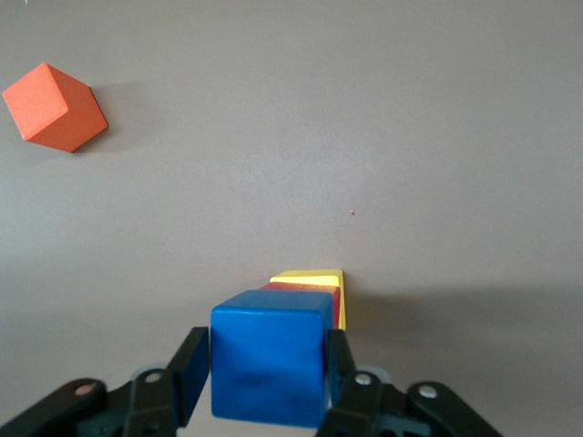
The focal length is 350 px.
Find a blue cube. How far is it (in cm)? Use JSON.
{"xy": [271, 365], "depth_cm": 14.3}
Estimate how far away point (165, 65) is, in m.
0.326
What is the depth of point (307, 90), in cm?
30.2
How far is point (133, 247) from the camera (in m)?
0.325
